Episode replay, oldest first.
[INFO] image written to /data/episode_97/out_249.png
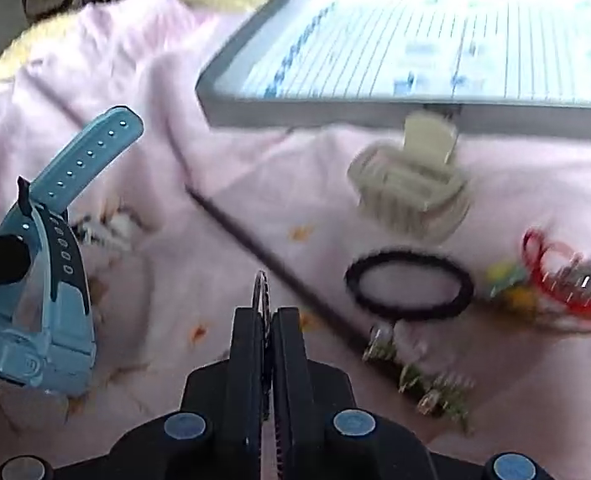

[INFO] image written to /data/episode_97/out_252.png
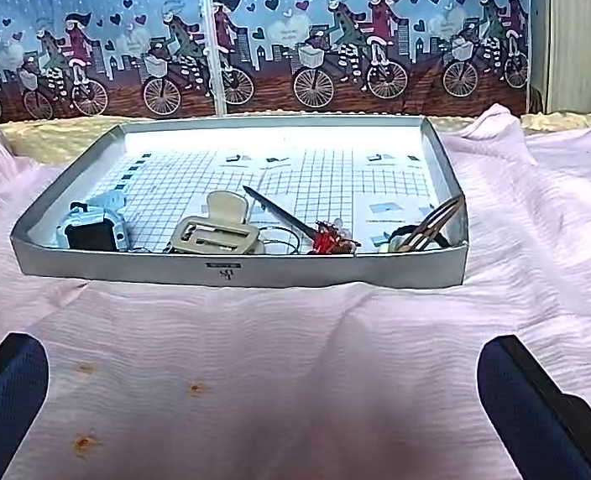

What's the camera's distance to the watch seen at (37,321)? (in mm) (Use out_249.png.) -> 160 millimeters
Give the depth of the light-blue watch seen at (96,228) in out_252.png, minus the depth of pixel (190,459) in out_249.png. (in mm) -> 297 millimeters
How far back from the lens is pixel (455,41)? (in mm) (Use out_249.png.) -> 379 millimeters
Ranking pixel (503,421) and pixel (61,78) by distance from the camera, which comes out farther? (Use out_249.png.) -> pixel (61,78)
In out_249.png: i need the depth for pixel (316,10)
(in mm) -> 481 millimeters
